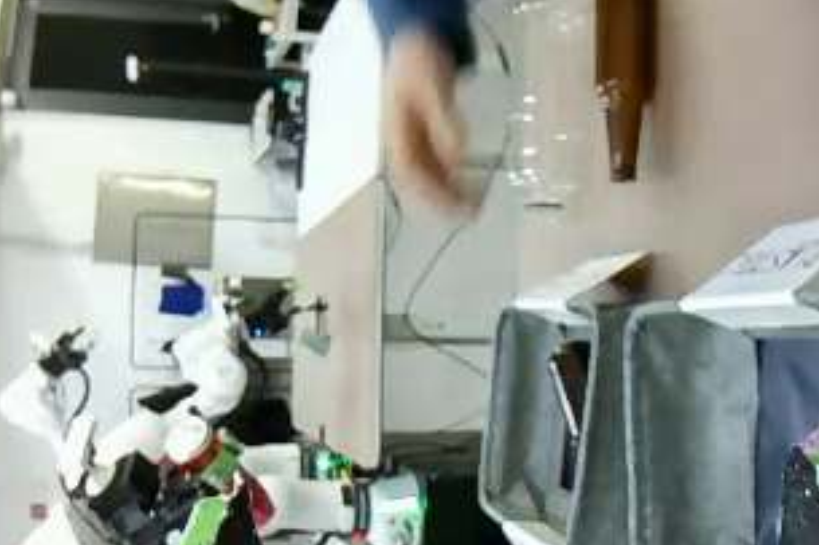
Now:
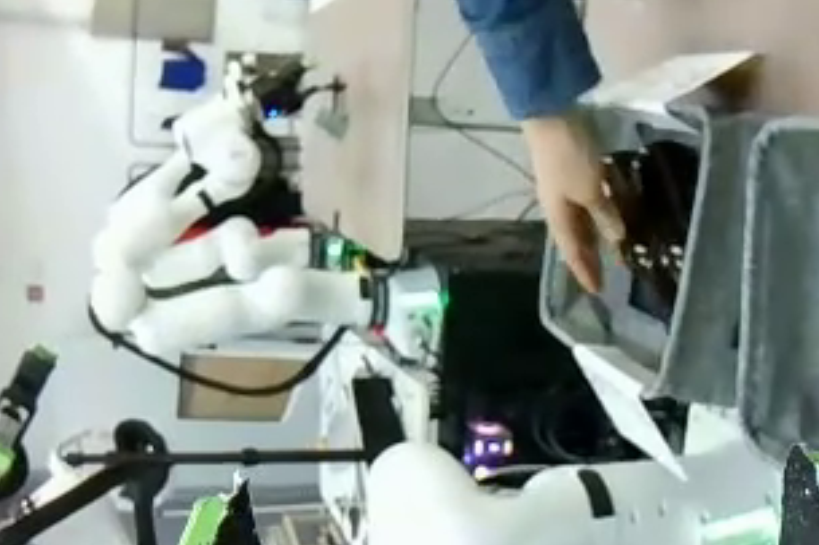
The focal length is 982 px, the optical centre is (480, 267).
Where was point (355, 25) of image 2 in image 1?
[335, 248]
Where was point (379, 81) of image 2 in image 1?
[356, 300]
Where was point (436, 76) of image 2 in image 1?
[408, 293]
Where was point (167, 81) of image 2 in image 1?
[167, 306]
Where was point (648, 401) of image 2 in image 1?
out of view
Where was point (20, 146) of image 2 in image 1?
[23, 366]
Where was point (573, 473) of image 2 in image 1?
out of view
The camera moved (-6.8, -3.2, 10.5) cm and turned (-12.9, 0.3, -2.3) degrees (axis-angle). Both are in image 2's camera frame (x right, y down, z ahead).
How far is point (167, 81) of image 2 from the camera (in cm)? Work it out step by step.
Same point in image 1: (167, 306)
Lens distortion: too large to triangulate
Depth ~ 516.5 cm
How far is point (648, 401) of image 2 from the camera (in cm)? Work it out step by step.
Same point in image 1: out of view, so can't triangulate
Depth ~ 71.7 cm
